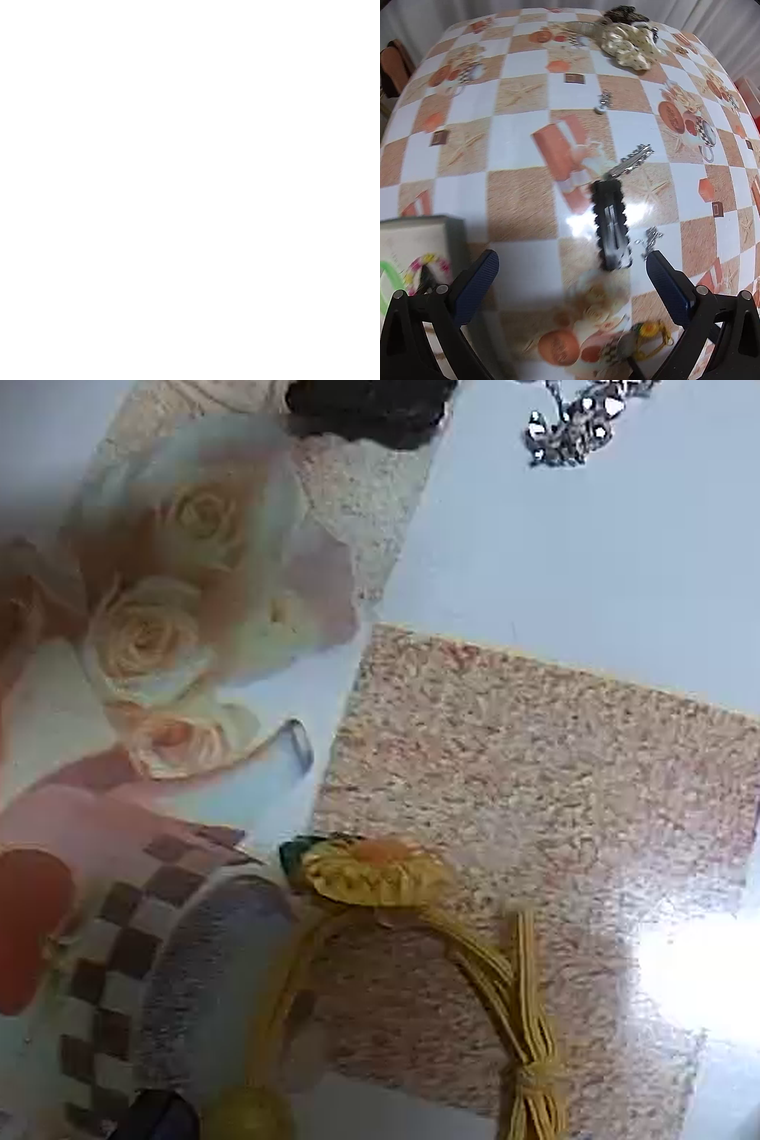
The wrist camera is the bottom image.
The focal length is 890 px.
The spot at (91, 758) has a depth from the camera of 14.0cm.
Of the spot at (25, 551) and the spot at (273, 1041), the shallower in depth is the spot at (273, 1041).
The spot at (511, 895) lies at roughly 12.3cm from the camera.
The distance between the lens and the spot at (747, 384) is 14.1cm.
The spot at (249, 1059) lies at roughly 12.2cm from the camera.
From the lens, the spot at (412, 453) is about 14.6cm away.
